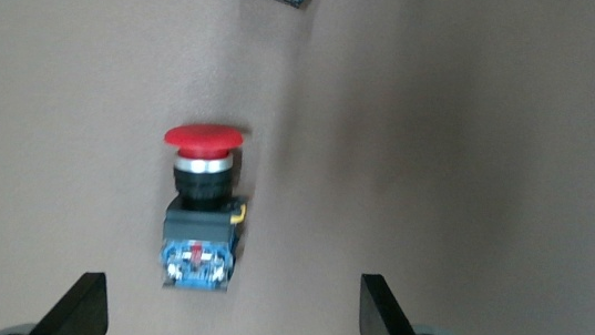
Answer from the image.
For the fingers to point straight at the red button at (199, 141), how much horizontal and vertical travel is needed?
Move the gripper 1.8 cm left and 5.0 cm up.

Given the gripper's current pointing direction, how far ahead of the fingertips is the red button at (199, 141)?
Estimated 3.7 cm.

